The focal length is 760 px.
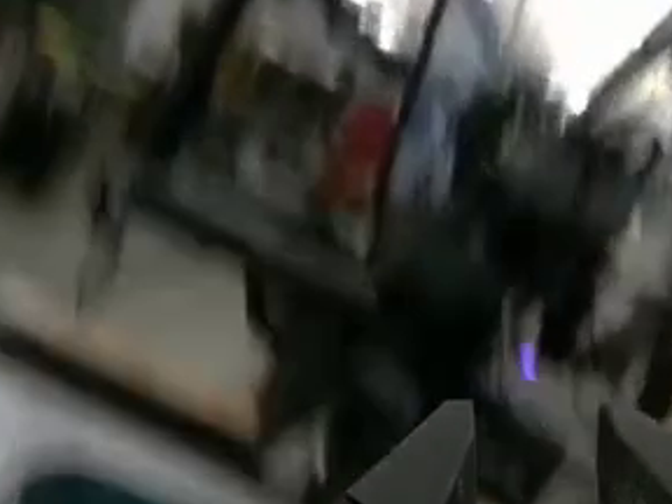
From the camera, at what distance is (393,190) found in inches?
39.19

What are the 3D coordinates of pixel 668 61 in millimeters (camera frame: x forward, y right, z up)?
(3673, 1685, 973)

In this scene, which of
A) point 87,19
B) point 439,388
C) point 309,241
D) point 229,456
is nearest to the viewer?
point 439,388

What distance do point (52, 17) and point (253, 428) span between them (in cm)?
418.5

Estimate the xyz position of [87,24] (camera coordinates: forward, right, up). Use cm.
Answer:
(447.1, -130.9, 122.1)

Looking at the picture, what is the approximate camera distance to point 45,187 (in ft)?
14.612

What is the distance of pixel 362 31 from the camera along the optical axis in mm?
1254

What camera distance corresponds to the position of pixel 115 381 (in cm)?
74.0

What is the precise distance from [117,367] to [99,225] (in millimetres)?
427

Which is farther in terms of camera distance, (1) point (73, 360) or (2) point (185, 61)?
(2) point (185, 61)

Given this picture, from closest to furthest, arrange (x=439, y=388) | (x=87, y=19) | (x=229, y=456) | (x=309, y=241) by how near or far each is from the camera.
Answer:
(x=439, y=388) → (x=229, y=456) → (x=309, y=241) → (x=87, y=19)

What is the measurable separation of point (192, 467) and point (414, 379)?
34.9cm

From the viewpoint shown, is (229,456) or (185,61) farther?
(185,61)

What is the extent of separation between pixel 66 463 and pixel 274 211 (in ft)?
2.388

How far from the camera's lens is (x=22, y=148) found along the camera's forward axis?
14.343ft

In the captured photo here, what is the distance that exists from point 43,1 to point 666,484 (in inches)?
189.34

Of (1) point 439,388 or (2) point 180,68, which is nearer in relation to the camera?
(1) point 439,388

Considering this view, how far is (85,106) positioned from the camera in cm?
452.2

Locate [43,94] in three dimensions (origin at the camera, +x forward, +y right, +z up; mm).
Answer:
(4423, -1525, 828)

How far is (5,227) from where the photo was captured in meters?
3.913

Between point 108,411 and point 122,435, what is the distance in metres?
0.035

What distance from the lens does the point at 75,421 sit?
655 mm

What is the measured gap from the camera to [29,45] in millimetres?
4432
